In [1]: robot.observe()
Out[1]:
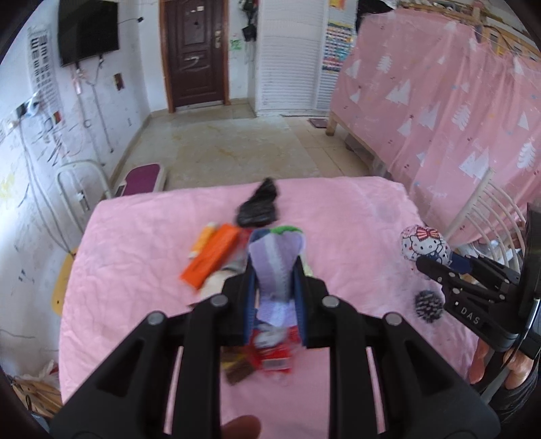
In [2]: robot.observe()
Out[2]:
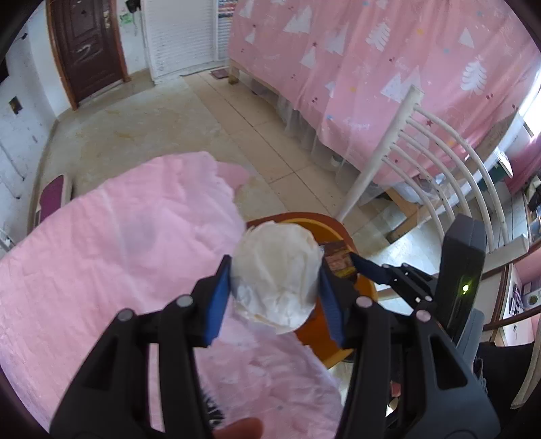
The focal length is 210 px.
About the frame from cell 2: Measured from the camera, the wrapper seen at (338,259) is 8.2 in away.
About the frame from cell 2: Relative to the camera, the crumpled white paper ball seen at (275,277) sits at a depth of 3.9 in.
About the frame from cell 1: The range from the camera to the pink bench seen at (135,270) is 8.6 in.
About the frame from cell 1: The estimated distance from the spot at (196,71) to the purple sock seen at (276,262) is 121.1 in.
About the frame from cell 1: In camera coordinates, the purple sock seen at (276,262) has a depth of 4.3 in.
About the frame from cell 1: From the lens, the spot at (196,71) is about 87.4 in away.
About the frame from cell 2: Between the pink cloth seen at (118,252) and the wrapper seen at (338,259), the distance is 8.8 in.
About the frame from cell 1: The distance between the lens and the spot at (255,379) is 6.0 in.
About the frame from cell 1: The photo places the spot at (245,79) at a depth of 98.2 in.
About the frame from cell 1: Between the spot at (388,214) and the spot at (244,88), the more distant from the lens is the spot at (244,88).
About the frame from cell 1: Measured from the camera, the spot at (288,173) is 64.2 in away.
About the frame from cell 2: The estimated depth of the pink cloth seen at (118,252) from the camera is 6.1 in.
